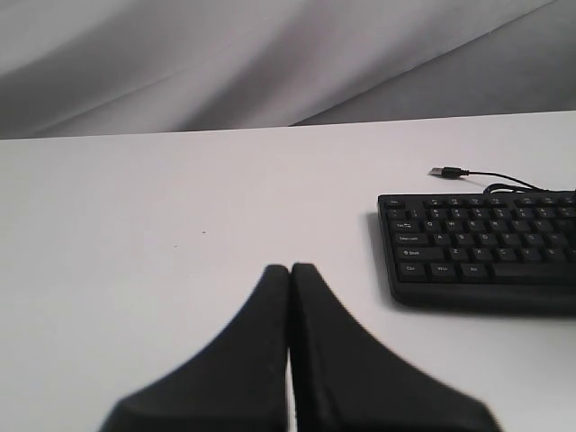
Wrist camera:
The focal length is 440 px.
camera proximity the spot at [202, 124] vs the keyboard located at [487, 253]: keyboard located at [487, 253]
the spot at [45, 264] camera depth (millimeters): 430
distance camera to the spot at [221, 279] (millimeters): 398
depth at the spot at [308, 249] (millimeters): 424
